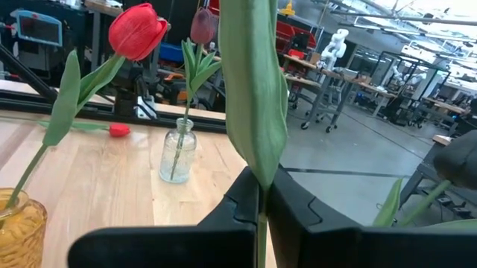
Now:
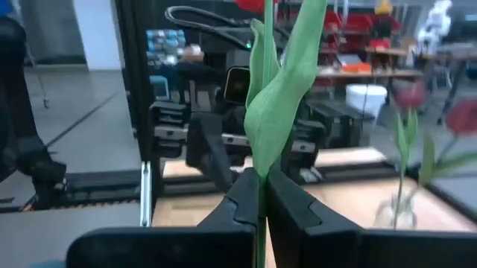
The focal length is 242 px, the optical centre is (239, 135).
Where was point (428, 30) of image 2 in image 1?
[330, 51]
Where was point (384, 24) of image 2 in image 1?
[303, 37]
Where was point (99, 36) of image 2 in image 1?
out of view
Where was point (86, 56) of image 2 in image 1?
out of view
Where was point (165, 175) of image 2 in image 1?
out of view
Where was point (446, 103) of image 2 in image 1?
[334, 115]
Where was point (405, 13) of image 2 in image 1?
[321, 34]
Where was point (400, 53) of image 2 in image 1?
[310, 66]
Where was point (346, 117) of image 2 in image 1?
hidden
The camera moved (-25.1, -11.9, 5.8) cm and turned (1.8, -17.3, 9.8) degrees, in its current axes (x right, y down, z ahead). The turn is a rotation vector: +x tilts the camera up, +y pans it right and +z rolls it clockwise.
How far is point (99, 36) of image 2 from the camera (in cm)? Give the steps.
Same point in image 1: out of view, so can't triangulate
Estimated depth: about 443.3 cm
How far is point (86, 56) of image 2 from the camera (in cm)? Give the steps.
Same point in image 1: out of view, so can't triangulate
Estimated depth: about 446.1 cm
